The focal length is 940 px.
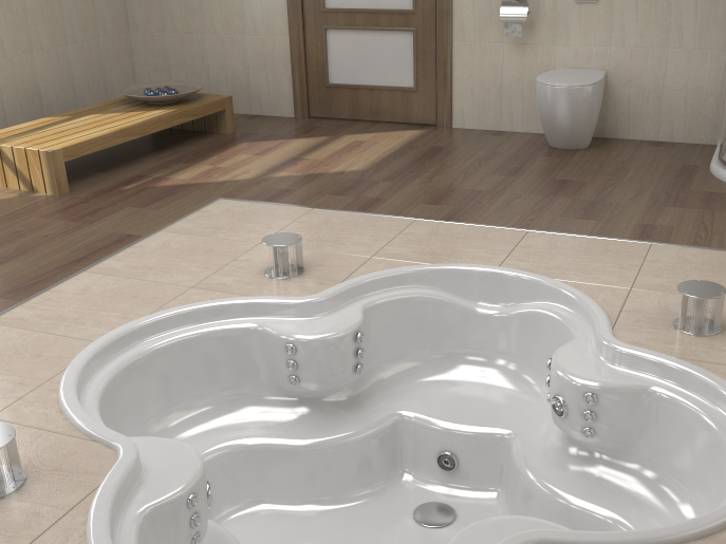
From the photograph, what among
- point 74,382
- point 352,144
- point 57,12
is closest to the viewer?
point 74,382

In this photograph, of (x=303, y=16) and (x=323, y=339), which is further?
(x=303, y=16)

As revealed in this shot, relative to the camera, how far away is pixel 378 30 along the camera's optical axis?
18.7 ft

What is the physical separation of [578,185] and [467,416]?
1.66m

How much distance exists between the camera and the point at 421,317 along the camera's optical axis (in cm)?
350

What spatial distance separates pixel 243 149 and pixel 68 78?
1367 mm

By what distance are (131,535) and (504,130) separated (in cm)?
395

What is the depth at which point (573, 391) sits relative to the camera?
2795 mm

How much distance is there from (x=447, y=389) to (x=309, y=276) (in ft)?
2.19

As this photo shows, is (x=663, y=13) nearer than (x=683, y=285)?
No

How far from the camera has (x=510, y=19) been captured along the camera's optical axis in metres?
5.18

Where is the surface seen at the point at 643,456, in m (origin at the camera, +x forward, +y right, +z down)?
(2.80, 0.85, 0.56)

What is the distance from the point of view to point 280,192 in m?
4.54

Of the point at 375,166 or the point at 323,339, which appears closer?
the point at 323,339

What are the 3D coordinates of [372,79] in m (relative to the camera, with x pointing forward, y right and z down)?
(5.84, 0.06, -1.18)

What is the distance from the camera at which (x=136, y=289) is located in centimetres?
344

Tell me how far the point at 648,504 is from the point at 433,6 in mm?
3581

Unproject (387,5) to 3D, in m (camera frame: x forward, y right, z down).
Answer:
(5.64, 0.15, -1.57)

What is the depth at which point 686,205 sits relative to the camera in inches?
163

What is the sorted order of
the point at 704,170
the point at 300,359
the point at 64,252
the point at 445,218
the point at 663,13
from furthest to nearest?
the point at 663,13 > the point at 704,170 > the point at 445,218 > the point at 64,252 > the point at 300,359

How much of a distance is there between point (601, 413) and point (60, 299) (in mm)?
1928

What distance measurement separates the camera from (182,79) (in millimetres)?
6367

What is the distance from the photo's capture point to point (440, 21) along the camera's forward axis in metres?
5.50
